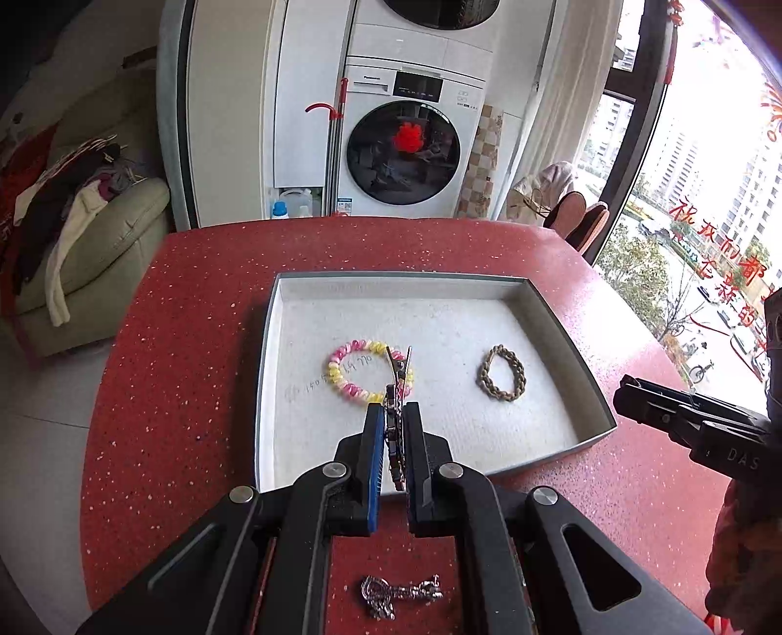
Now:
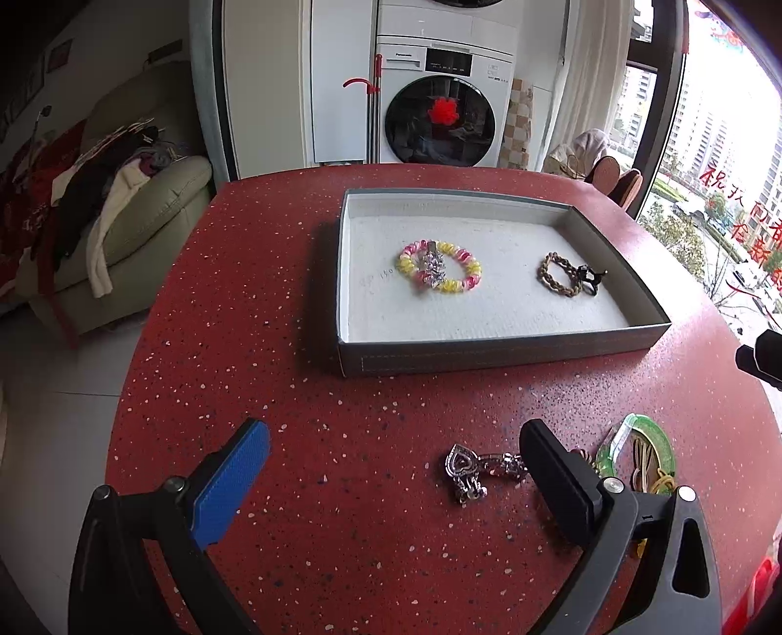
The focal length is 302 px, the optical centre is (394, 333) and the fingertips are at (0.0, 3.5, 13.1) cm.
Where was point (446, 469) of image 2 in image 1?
[362, 593]
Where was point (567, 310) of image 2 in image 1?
[504, 420]
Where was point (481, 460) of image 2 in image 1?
[392, 589]
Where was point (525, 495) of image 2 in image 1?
[435, 610]
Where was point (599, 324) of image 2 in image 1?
[538, 435]
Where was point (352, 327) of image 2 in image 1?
[275, 457]
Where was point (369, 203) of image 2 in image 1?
[302, 287]
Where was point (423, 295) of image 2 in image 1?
[349, 412]
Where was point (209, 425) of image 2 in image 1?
[160, 535]
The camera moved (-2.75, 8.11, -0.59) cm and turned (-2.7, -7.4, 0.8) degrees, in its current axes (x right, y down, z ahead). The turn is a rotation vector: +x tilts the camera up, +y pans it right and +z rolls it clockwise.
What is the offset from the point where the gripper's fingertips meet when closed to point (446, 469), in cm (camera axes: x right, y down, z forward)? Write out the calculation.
Match in image 1: (362, 593)
Lens distortion: too large to triangulate
Depth by eye ~ 14.7 cm
Right of the camera ~ 2.8 cm
Down from the camera ~ 7.2 cm
From the fingertips = (right, down, depth) - fingertips = (2.8, 7.2, 14.7) - (0.0, 3.5, 13.1) = (2.8, 3.7, 1.6) cm
Between the fingers? no
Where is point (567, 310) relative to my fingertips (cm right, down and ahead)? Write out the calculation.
Match in image 1: (504, 420)
Lens distortion: too large to triangulate
Depth by eye ~ 23.4 cm
Right of the camera ~ 15.3 cm
Down from the camera ~ -2.1 cm
From the fingertips = (right, down, depth) - fingertips = (15.3, -2.1, 23.4) - (0.0, 3.5, 13.1) = (15.3, -5.6, 10.3) cm
Between the fingers? no
